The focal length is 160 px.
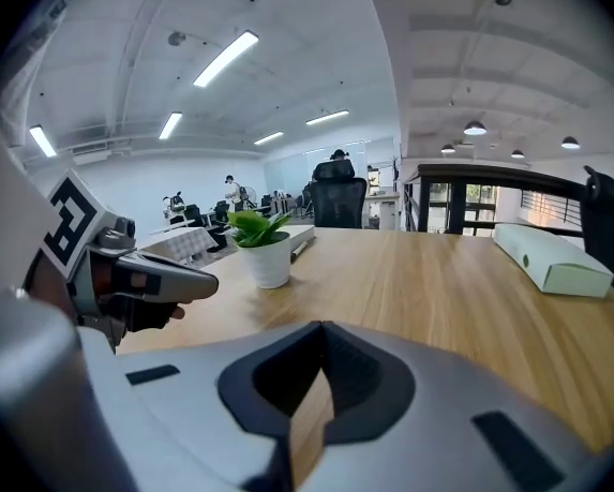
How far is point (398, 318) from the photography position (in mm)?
197

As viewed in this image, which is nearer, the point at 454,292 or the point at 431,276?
the point at 454,292

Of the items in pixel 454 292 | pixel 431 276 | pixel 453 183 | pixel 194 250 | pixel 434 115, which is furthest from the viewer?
pixel 434 115

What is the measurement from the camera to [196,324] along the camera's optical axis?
9.33 inches

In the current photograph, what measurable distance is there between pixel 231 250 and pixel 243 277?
3206mm

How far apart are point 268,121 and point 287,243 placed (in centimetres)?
622.5

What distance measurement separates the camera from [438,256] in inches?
13.13

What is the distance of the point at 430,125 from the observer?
376.1 cm

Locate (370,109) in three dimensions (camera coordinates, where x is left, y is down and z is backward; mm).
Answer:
(-1745, -3947, -3578)

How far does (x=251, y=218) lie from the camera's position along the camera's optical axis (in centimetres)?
28.3

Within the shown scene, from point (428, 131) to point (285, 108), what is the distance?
5047 millimetres

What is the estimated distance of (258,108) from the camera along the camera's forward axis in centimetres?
385.9

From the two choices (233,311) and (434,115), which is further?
(434,115)

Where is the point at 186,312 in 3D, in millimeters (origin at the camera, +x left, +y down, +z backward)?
(238, 130, -269)

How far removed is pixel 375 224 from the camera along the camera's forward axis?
10.028 feet

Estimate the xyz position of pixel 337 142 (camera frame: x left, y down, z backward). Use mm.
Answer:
(-946, -3463, -4720)

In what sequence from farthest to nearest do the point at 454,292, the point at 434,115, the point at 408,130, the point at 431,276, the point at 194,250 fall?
1. the point at 434,115
2. the point at 408,130
3. the point at 194,250
4. the point at 431,276
5. the point at 454,292

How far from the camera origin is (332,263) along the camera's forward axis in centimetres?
39.8

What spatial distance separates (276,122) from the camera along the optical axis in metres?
4.795

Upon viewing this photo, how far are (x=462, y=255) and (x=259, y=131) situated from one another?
6876 mm

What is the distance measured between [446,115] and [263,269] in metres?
6.390

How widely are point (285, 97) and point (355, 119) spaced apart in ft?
7.054

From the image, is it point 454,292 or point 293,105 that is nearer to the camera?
point 454,292
